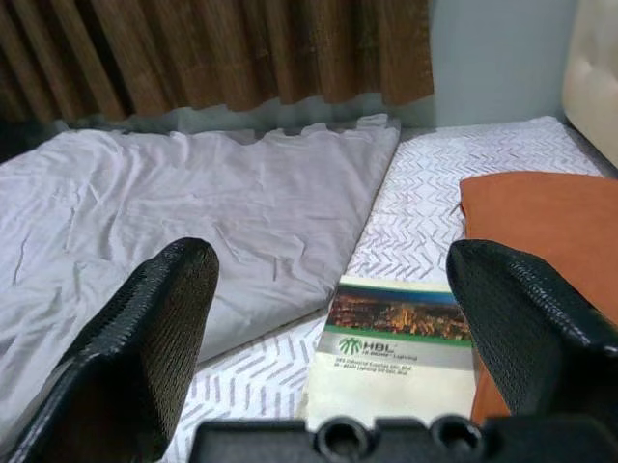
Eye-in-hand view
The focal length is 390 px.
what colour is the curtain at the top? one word Brown
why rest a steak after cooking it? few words So it keeps its juices
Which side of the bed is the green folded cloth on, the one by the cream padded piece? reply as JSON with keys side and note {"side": "right", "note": "the cloth is orange-brown, not green"}
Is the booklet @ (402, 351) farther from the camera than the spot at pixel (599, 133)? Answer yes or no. no
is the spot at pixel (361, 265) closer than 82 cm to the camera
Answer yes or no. yes
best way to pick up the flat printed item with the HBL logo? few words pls Pinch it by an edge
